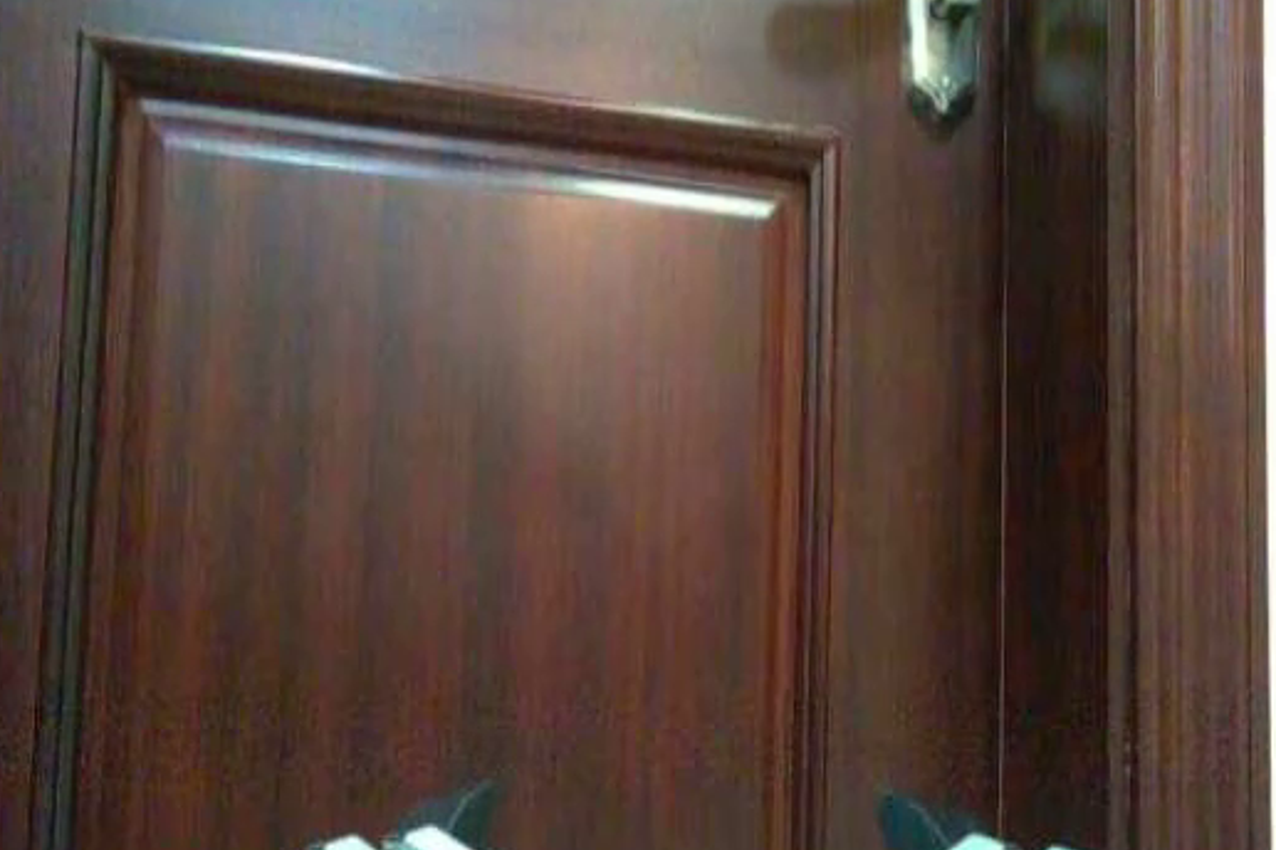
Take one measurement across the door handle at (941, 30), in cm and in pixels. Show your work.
Real size ≈ 4.7 cm
Opposite edges: (906, 30), (978, 30)
Apparent size = 978 - 906 = 72 px
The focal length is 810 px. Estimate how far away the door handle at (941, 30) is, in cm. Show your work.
Depth = focal length × real size / apparent size = 810 × 4.7 / 72 = 52.9 cm
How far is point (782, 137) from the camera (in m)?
0.522
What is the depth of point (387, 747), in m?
0.472
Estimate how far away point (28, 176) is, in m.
0.450
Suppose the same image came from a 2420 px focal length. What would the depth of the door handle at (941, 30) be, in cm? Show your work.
Depth = focal length × real size / apparent size = 2420 × 4.7 / 72 = 158.0 cm
